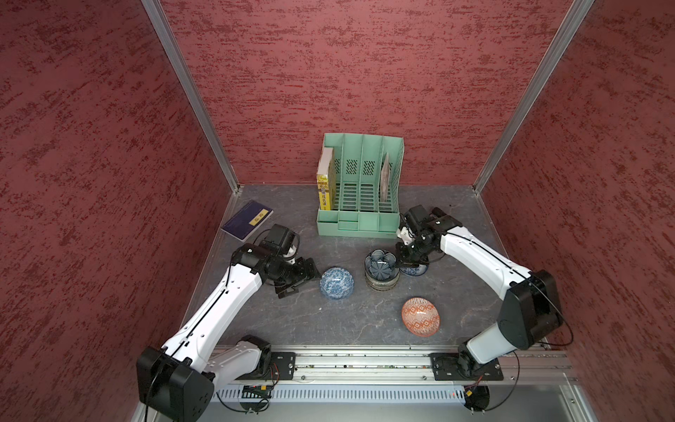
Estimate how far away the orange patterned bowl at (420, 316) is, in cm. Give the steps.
True size ≈ 11.2 cm
Endpoints: (408, 329), (433, 304)
Size in the image = √((433 − 408)² + (329 − 304)²) = 35 px
Focal length ≈ 250 px
Depth = focal length × true size ÷ size in the image = 250 × 11.2 ÷ 35 = 80.0 cm
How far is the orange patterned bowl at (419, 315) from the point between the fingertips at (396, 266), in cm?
18.2
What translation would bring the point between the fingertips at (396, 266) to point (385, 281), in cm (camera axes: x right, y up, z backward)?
-4.0, -4.5, 2.7
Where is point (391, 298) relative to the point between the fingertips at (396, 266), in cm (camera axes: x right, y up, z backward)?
-0.7, -12.3, -5.0
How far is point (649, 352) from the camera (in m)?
0.567
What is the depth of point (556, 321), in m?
0.462
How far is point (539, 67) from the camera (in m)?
0.842
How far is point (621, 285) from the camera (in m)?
0.623
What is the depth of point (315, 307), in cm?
87.6
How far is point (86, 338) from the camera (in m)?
0.557
